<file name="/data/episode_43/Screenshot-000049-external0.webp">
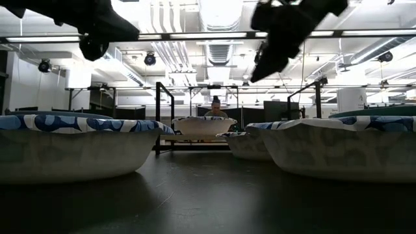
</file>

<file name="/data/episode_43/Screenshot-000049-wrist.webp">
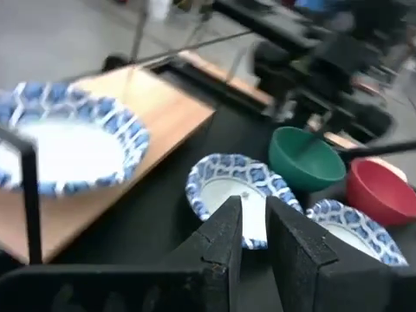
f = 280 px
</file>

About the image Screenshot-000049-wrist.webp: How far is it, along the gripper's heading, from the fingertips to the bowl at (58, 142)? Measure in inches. Around 9.3 inches to go.
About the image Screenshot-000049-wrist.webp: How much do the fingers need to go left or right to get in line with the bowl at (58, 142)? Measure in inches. Should be 8.8 inches to the left.
